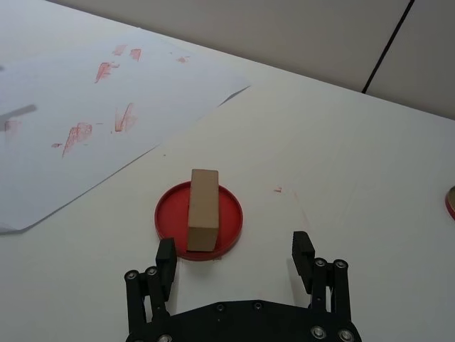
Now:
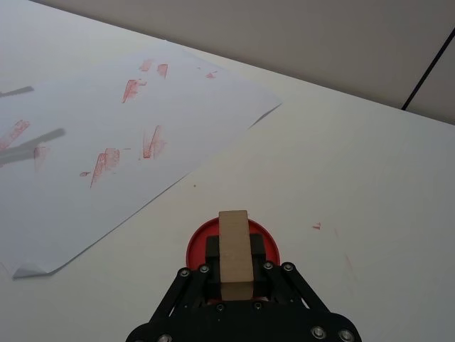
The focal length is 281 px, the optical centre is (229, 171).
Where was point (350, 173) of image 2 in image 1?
[311, 145]
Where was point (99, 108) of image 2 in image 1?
[72, 87]
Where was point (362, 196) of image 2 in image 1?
[320, 165]
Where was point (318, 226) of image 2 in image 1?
[279, 190]
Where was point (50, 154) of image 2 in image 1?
[21, 128]
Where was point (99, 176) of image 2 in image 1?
[71, 147]
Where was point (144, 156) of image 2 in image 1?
[116, 130]
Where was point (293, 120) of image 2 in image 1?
[260, 100]
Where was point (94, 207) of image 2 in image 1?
[66, 174]
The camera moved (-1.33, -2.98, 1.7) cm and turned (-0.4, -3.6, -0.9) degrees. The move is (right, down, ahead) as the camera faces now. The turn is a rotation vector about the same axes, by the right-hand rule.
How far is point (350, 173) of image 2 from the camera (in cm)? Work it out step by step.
In image 1: (311, 145)
Lens distortion: small
Corrected for the turn = (311, 145) rotated by (0.4, 3.6, 0.9) degrees = (331, 144)
Shift in y = 144 - 173 = -29 px
Pixels from centre = 144 - 171 = -27 px
Depth = (focal length * move down - pixels from centre * move ahead) / shift = (281 * (-2.98) - (-27) * 1.7) / (-29) = (-837.38 - (-45.9)) / (-29) = -791.48 / (-29) = 27.3 cm
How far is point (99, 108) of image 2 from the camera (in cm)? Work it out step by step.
In image 1: (72, 87)
Lens distortion: small
Corrected for the turn = (72, 87) rotated by (0.4, 3.6, 0.9) degrees = (95, 85)
Shift in y = 85 - 108 = -23 px
Pixels from centre = 85 - 171 = -86 px
Depth = (focal length * move down - pixels from centre * move ahead) / shift = (281 * (-2.98) - (-86) * 1.7) / (-23) = (-837.38 - (-146.2)) / (-23) = -691.18 / (-23) = 30.1 cm
